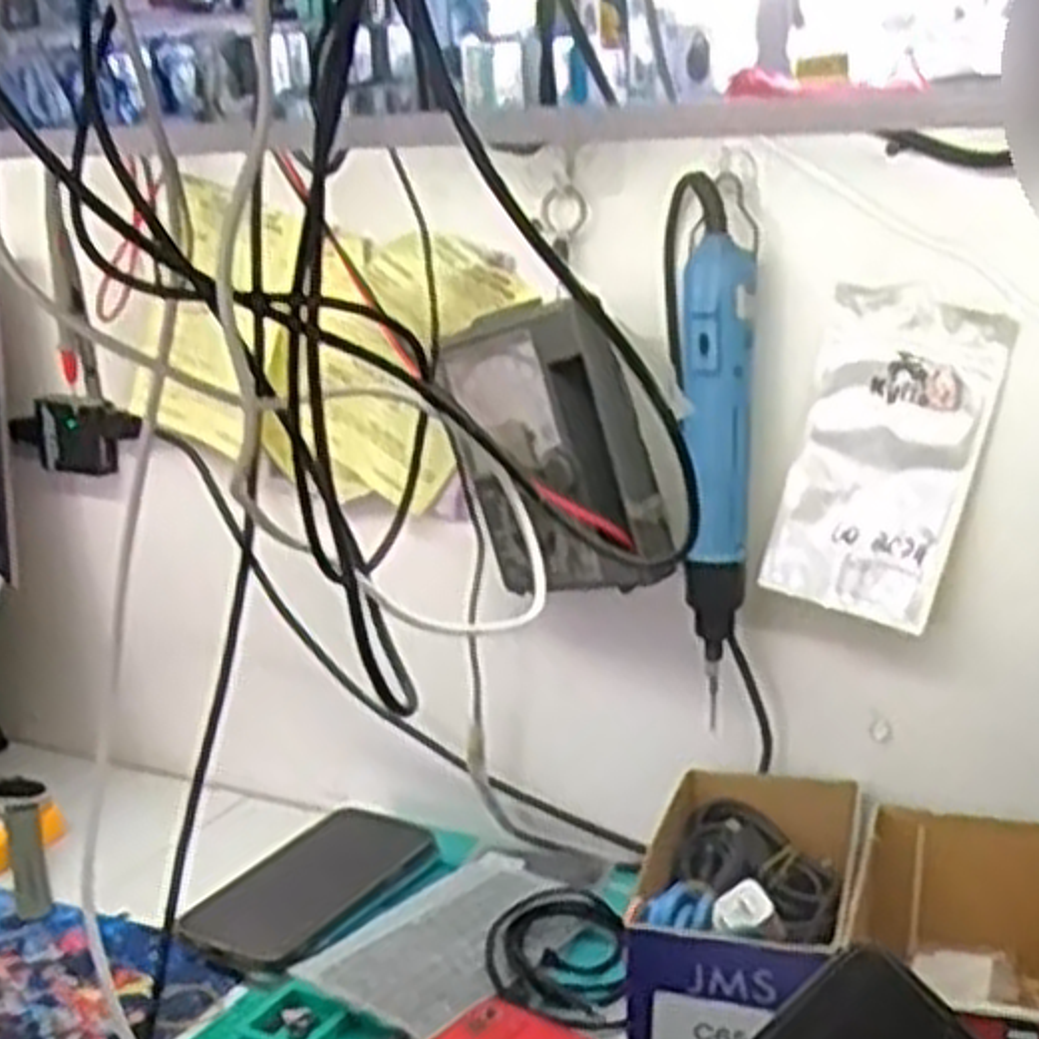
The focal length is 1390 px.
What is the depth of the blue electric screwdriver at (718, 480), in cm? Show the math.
Opposite edges: (715, 232), (715, 669)
True size parallel to the image plane ≈ 22.6 cm
Size in pixels = 669 - 232 = 437 px
Distance from the camera = focal length * true size / size in pixels = 1390 * 22.6 / 437 = 71.9 cm
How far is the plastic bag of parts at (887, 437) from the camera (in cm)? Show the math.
Opposite edges: (927, 289), (838, 613)
True size parallel to the image plane ≈ 17.1 cm
Size in pixels = sqrt((927 - 838)^2 + (613 - 289)^2) = 336 px
Distance from the camera = focal length * true size / size in pixels = 1390 * 17.1 / 336 = 70.7 cm
